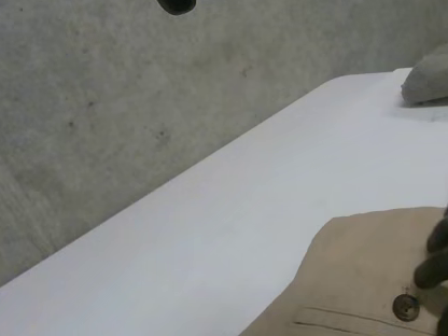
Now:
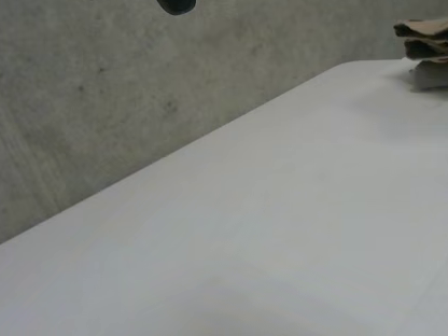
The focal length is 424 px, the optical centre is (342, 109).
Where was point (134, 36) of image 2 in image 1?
[122, 67]
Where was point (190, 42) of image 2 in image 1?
[179, 69]
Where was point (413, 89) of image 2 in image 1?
[405, 104]
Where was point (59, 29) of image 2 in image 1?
[46, 66]
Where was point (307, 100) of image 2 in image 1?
[300, 120]
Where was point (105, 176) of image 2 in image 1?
[100, 210]
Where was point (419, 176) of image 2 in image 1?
[418, 197]
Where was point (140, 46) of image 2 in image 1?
[129, 77]
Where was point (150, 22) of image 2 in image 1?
[138, 51]
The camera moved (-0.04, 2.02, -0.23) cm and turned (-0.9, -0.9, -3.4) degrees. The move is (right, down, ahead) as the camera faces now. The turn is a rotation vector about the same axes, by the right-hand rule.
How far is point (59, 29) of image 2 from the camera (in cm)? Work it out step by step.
In image 1: (46, 66)
Lens distortion: small
Without the rotation = (46, 66) rotated by (0.9, 0.9, 3.4) degrees = (58, 43)
Shift in y = 43 - 29 = 14 px
Pixels from centre = 43 - 109 = -66 px
Depth = (focal length * move down - pixels from centre * move ahead) / shift = (424 * 2.02 - (-66) * (-0.23)) / 14 = (856.48 - 15.18) / 14 = 841.3 / 14 = 60.1 cm
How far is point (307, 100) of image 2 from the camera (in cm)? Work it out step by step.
In image 1: (300, 120)
Lens distortion: small
Without the rotation = (300, 120) rotated by (0.9, 0.9, 3.4) degrees = (306, 111)
Shift in y = 111 - 100 = 11 px
Pixels from centre = 111 - 109 = 2 px
Depth = (focal length * move down - pixels from centre * move ahead) / shift = (424 * 2.02 - 2 * (-0.23)) / 11 = (856.48 - (-0.46)) / 11 = 856.94 / 11 = 77.9 cm
